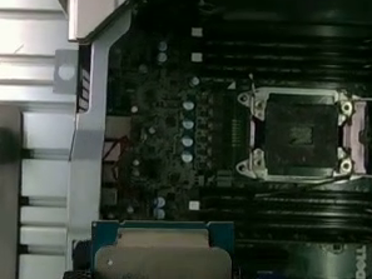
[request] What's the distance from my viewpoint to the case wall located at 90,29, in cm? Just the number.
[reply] 25.1
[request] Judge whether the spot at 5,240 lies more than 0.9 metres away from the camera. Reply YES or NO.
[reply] NO
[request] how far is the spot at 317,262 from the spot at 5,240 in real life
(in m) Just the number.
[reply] 0.253
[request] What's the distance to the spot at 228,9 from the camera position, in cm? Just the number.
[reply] 37.6
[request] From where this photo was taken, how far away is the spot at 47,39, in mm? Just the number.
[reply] 413
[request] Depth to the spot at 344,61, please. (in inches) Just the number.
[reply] 16.2
